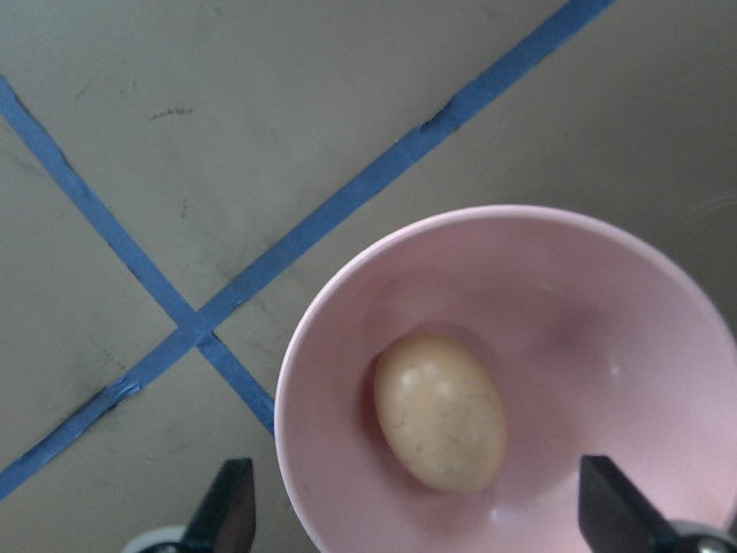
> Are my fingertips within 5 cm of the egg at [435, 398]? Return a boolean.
True
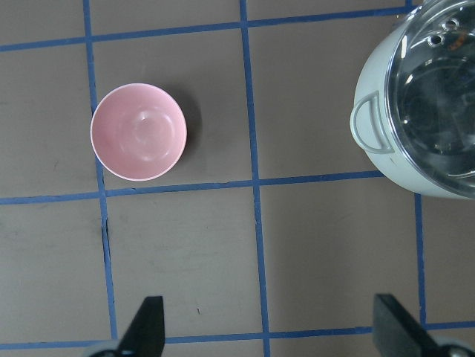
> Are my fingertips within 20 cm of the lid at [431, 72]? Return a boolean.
False
